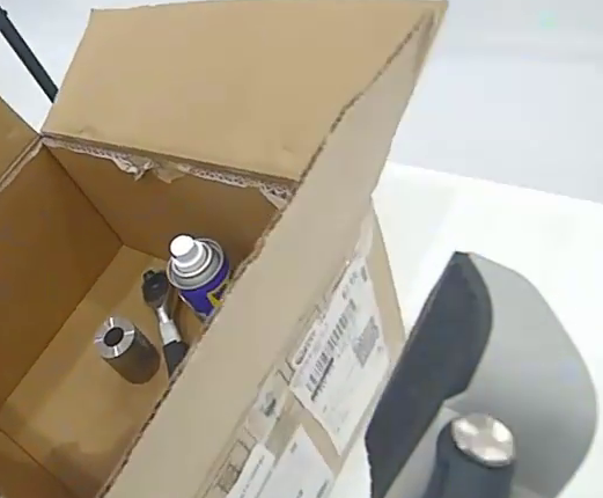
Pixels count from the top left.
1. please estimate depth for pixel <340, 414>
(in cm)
About 36.0cm.
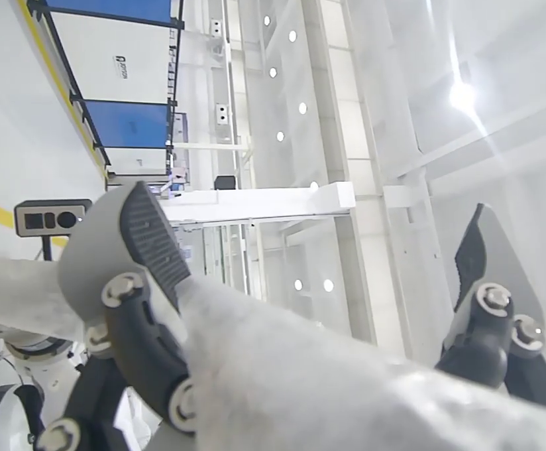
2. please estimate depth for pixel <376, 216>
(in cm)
About 562.4cm.
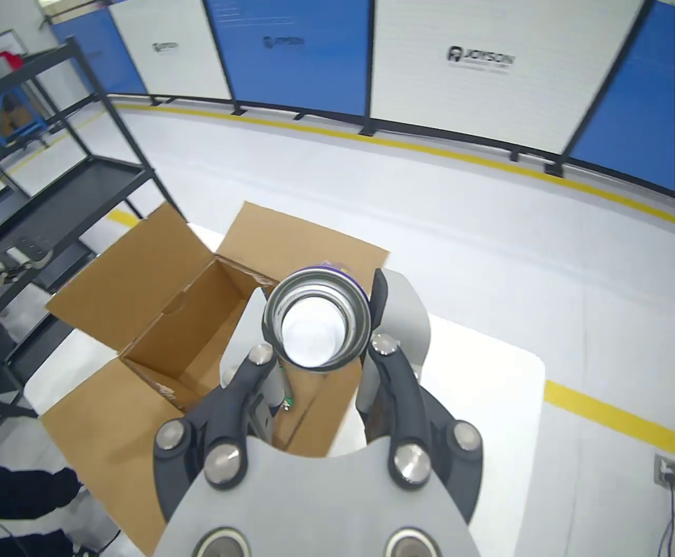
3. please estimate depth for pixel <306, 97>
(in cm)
About 229.0cm.
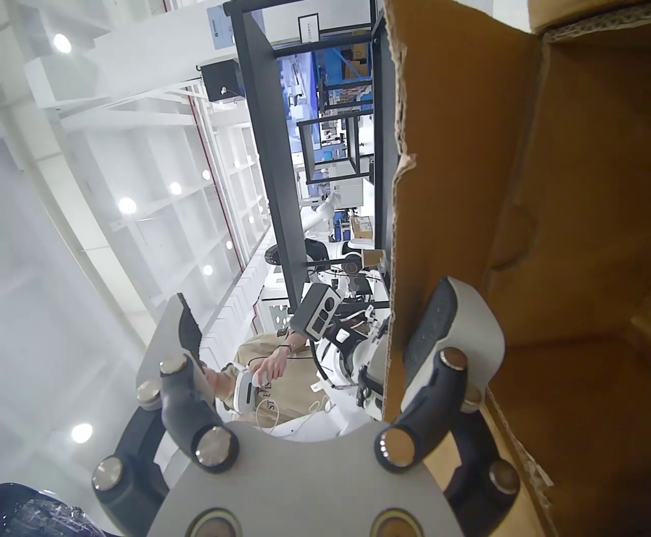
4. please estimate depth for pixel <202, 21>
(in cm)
About 247.6cm.
